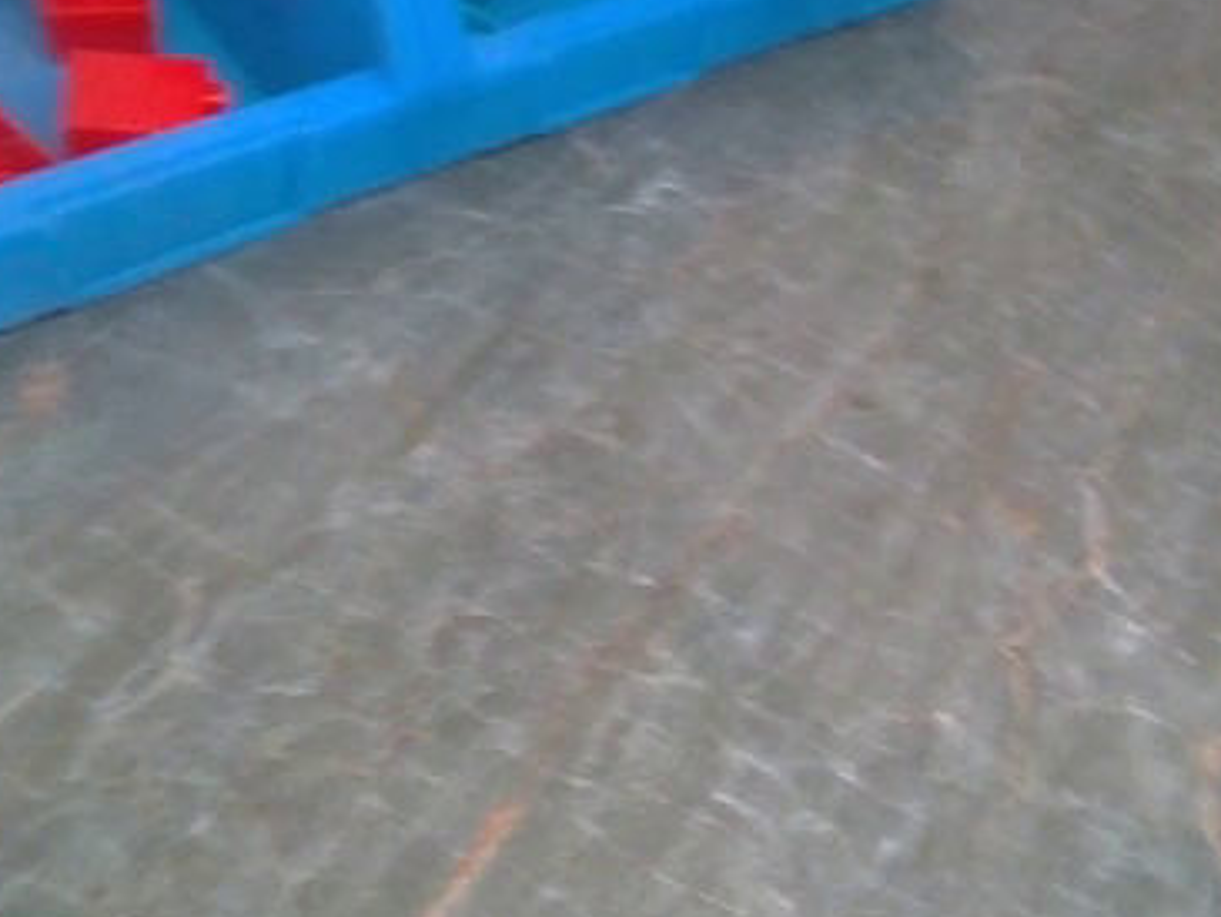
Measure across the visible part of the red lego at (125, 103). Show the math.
Actual span ≈ 4.4 cm
Opposite edges: (65, 103), (229, 103)
Apparent span = 229 - 65 = 164 px
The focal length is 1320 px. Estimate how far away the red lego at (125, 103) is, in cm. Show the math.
Distance = focal length · actual span / apparent span = 1320 · 4.4 / 164 = 35.4 cm
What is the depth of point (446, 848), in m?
0.309
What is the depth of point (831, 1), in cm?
47.4
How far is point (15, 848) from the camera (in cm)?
28.5
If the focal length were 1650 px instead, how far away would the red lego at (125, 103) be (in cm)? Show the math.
Distance = focal length · actual span / apparent span = 1650 · 4.4 / 164 = 44.3 cm
